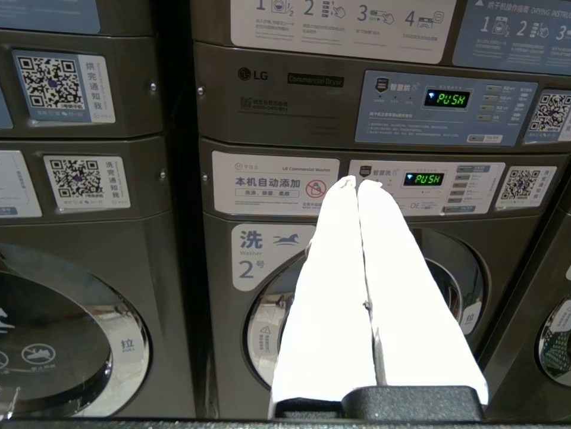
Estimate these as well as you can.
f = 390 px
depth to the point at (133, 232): 25.9 inches.
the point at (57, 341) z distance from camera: 30.4 inches.
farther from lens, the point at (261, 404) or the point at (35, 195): The point at (261, 404).
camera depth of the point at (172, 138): 24.3 inches.
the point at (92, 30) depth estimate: 19.1 inches.
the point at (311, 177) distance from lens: 24.0 inches.
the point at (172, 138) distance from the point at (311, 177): 8.7 inches.
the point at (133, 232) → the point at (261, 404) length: 21.5 inches.
